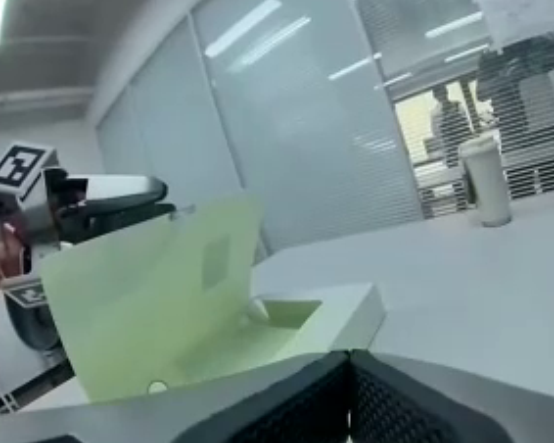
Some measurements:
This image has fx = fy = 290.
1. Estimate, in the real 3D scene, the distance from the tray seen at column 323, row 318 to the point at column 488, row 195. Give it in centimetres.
44.0
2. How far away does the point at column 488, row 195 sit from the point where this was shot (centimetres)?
50.5
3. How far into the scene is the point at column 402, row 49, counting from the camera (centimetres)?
109.0
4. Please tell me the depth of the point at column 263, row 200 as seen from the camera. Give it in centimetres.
188.0
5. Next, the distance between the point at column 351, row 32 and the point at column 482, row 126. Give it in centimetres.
74.7
